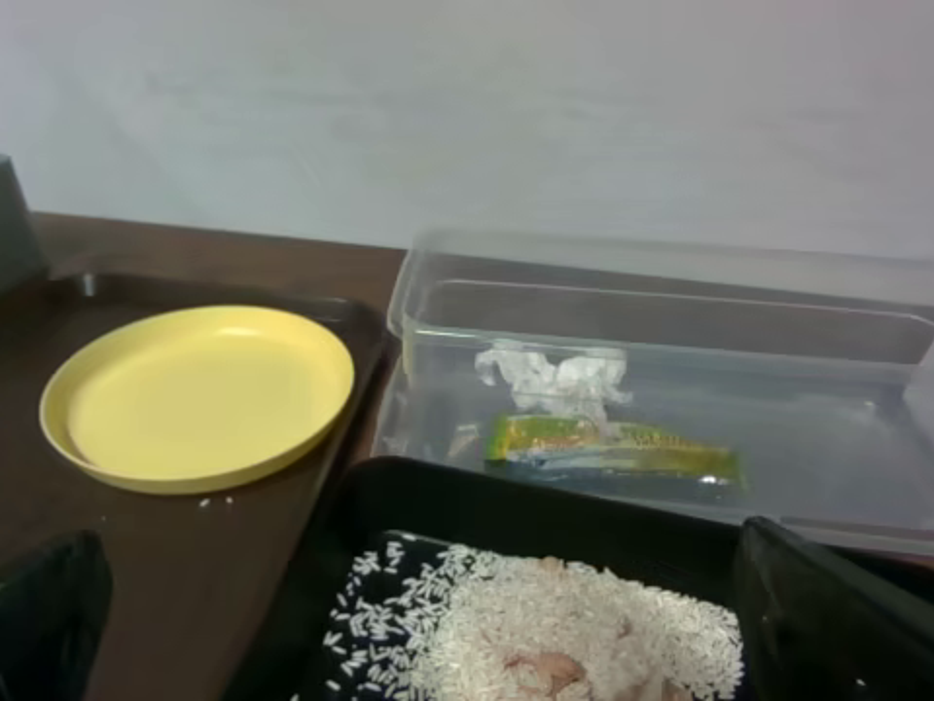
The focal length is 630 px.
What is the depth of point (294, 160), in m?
0.599
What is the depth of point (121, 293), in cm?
52.2
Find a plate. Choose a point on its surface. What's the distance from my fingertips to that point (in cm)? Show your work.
Where the fingertips would meet: pixel (405, 580), depth ≈ 9.5 cm
Plate: pixel (199, 398), depth ≈ 40.0 cm
Forward = object depth - fingertip depth = 40.0 - 9.5 = 30.5 cm
Right of the fingertips ≈ -13.1 cm
Down from the fingertips ≈ -0.3 cm
Total distance = sqrt(forward^2 + right^2 + down^2) = sqrt(30.5^2 + (-13.1)^2 + (-0.3)^2) = 33.2 cm
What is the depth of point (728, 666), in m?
0.250
